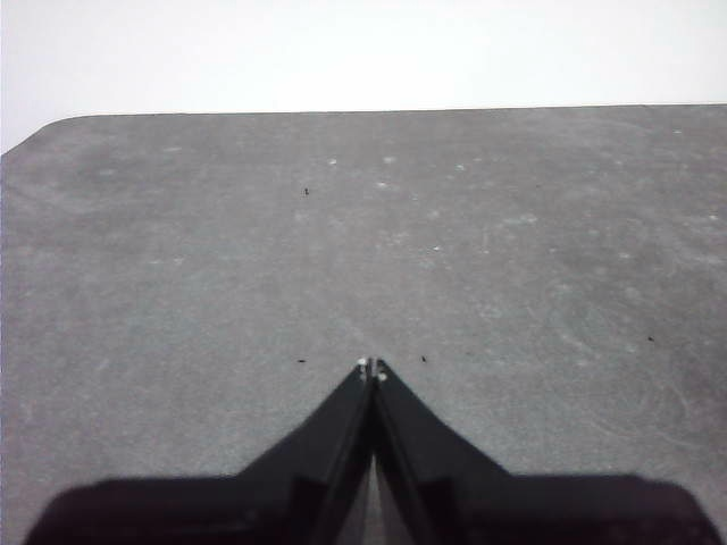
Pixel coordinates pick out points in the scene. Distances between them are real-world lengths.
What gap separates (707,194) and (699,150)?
140 mm

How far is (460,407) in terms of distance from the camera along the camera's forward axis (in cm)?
28.0

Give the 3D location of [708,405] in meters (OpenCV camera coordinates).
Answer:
(0.184, 0.073, 0.283)

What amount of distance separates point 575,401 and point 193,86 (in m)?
0.647

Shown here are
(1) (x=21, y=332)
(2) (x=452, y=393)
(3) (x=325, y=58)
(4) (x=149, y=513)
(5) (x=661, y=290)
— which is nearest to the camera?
(4) (x=149, y=513)

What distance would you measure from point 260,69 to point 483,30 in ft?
1.018

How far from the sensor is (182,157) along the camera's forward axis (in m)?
0.589

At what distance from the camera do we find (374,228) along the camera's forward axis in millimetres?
450

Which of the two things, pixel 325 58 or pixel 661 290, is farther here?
pixel 325 58

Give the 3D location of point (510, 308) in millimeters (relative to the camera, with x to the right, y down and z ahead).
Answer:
(96, 24, 356)

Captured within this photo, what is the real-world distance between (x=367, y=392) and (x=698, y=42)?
2.856 ft

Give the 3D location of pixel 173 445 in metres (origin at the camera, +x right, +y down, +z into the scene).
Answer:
(-0.099, 0.086, 0.258)

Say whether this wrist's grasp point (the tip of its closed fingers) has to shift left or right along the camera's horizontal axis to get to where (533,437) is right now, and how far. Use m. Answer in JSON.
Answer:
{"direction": "right", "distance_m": 0.082}

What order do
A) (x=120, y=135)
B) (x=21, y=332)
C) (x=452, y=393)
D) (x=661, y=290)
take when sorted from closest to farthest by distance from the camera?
(x=452, y=393) → (x=21, y=332) → (x=661, y=290) → (x=120, y=135)

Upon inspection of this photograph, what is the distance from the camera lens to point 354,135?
663 millimetres

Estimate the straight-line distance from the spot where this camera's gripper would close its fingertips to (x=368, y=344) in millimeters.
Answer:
190

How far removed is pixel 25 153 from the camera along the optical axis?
1.955ft

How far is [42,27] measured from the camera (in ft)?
2.152

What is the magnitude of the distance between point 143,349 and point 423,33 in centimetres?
58.0

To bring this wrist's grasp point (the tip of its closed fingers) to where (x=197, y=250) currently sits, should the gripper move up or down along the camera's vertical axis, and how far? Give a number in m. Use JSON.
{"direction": "up", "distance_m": 0.045}

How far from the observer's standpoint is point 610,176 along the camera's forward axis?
55.4 centimetres

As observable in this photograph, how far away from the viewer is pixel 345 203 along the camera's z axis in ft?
1.615

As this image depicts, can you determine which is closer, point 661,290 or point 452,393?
point 452,393

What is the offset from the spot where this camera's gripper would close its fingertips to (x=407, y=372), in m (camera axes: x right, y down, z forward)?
(0.021, 0.032, 0.169)

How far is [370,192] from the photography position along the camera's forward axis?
0.516 metres

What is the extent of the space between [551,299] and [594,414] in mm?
105

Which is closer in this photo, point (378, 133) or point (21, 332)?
point (21, 332)
